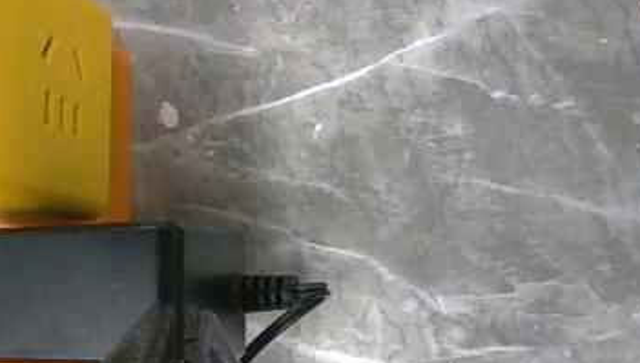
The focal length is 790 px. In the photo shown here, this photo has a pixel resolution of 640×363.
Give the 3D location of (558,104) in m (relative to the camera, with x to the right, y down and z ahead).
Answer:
(0.061, -0.020, 0.219)

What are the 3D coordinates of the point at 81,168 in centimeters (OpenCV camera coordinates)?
(-5.8, -0.3, 18.7)

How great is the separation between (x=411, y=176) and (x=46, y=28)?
0.105 metres

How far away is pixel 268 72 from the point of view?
236 mm

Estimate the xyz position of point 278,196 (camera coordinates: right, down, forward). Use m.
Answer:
(-0.013, 0.004, 0.230)

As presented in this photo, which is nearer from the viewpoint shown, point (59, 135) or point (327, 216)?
point (59, 135)

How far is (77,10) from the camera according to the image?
0.188 m

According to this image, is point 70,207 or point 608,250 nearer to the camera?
point 70,207

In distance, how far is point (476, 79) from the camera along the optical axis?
22.4 cm

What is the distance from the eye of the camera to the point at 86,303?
157 mm

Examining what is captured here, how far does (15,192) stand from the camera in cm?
16.4

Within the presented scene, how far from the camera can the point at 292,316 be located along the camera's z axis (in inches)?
8.72

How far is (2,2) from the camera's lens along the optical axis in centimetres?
16.1

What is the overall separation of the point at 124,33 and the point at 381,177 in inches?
3.69

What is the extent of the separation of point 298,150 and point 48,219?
0.252 feet

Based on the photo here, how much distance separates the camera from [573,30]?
22.0 cm

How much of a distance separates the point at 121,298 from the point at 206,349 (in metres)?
0.047

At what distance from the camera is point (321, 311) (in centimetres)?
22.3

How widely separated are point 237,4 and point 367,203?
0.238ft

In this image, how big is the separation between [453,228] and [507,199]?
16 millimetres

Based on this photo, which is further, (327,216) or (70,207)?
(327,216)
